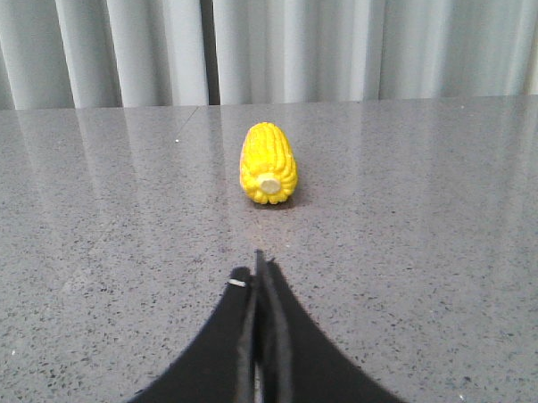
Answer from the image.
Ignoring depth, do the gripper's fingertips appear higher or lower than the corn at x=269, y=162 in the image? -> Lower.
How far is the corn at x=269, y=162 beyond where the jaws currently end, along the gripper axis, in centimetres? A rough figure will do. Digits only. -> 25
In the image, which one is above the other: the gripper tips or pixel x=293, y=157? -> Pixel x=293, y=157.
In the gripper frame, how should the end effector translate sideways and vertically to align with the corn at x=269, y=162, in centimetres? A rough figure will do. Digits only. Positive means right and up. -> 1, -5
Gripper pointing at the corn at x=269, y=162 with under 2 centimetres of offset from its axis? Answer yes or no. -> No.
